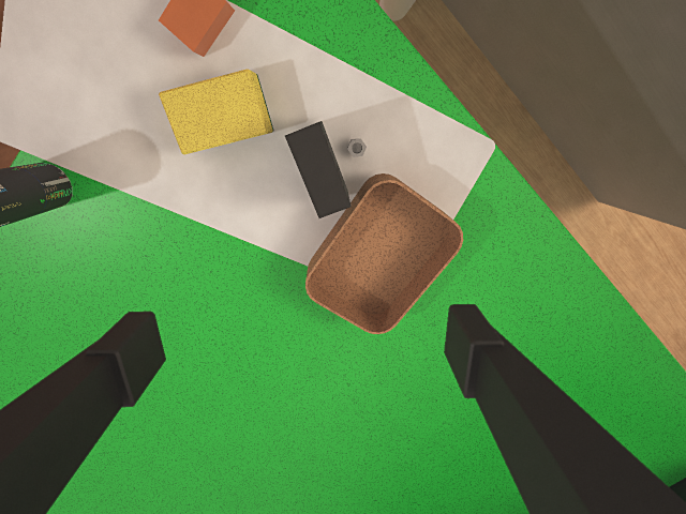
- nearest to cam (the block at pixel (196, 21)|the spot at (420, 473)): The block at pixel (196, 21).
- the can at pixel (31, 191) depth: 0.362 meters.
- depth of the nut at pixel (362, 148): 0.406 meters.
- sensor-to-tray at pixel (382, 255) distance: 0.464 meters.
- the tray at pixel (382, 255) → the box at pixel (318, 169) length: 0.167 meters.
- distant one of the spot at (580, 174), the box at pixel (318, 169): The spot at (580, 174).
